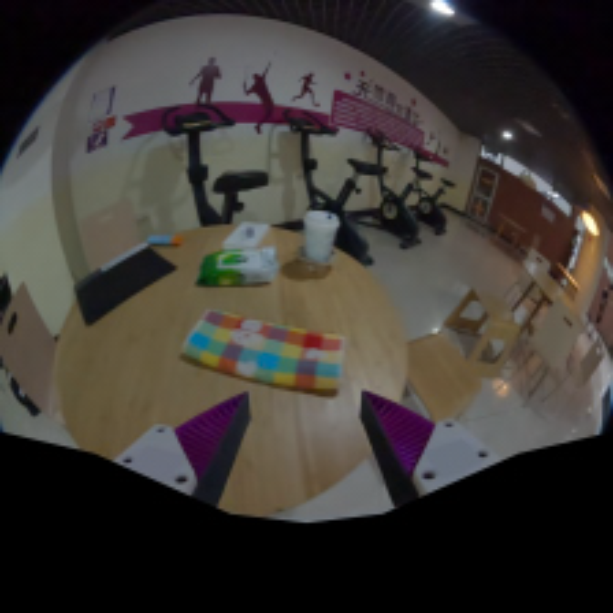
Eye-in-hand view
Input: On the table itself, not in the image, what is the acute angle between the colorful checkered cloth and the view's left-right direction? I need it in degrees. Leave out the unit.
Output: 8
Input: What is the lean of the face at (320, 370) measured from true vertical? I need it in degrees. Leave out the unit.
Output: 83
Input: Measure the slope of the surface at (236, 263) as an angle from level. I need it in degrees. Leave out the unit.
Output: 4
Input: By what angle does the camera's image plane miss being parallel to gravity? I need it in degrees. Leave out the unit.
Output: 40
